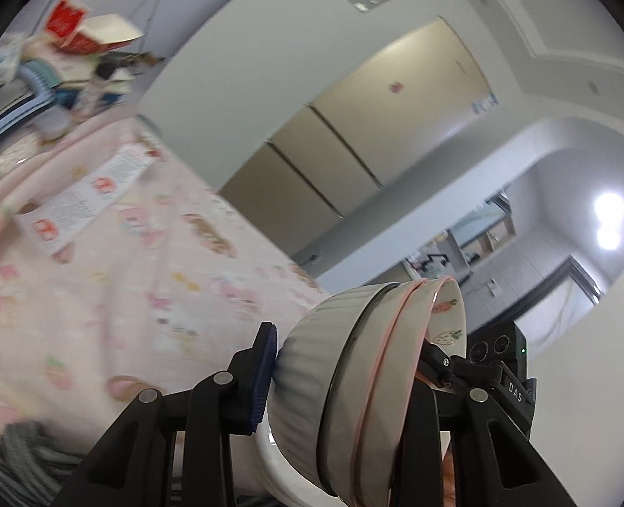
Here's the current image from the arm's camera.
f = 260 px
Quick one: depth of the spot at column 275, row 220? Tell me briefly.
Looks like 128 cm.

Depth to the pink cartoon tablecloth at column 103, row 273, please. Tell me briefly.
Estimated at 19 cm.

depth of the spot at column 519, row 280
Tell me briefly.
About 170 cm.

